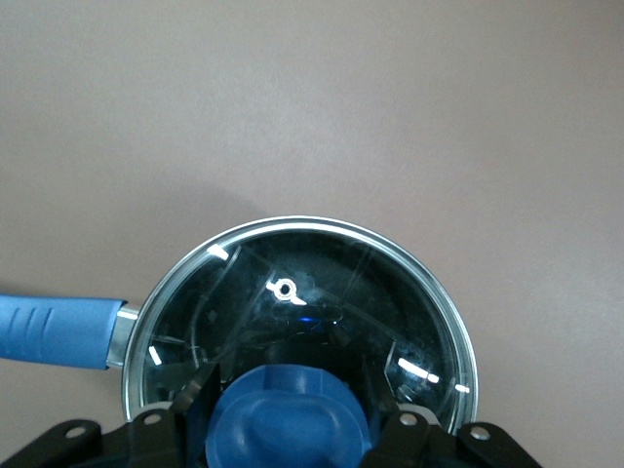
### Relative to the camera, is the spot at x=503, y=313 nearer than the blue knob at pixel x=290, y=428? Answer yes or no.
No

### Of the spot at x=142, y=424 and the spot at x=367, y=24, which is a longer way from the camera?
The spot at x=367, y=24

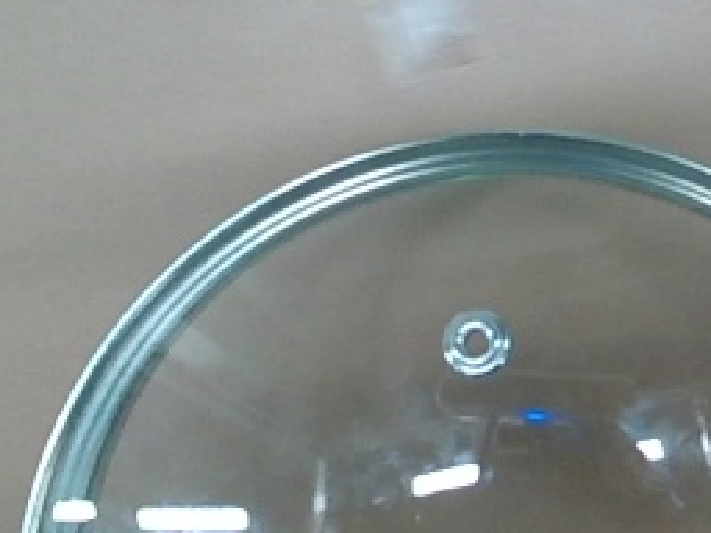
### Relative to the camera, is the spot at x=4, y=284 nearer than the spot at x=370, y=229? Answer yes or no.
No

